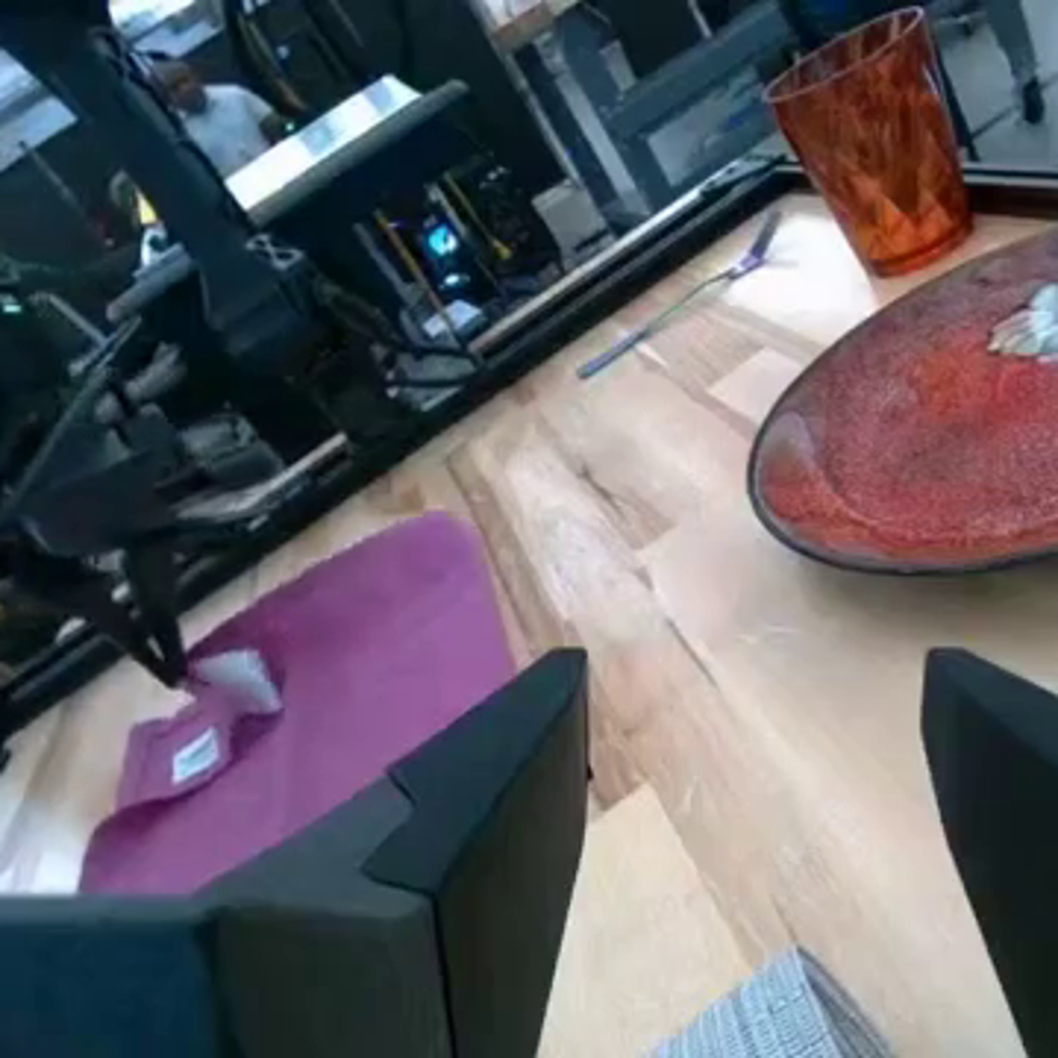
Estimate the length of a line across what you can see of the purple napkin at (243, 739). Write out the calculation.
Physical span ≈ 24.7 cm
Endpoints: (91, 841), (487, 577)
Span in pixels = √((487 - 91)² + (841 - 577)²) = 476 px
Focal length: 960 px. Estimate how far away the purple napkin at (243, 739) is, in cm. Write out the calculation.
Depth = focal length · physical span / span in pixels = 960 · 24.7 / 476 = 49.8 cm
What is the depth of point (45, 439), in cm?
41.0
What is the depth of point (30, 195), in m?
3.25
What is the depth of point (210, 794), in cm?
46.7
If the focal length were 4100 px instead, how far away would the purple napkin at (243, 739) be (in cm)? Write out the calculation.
Depth = focal length · physical span / span in pixels = 4100 · 24.7 / 476 = 212.8 cm
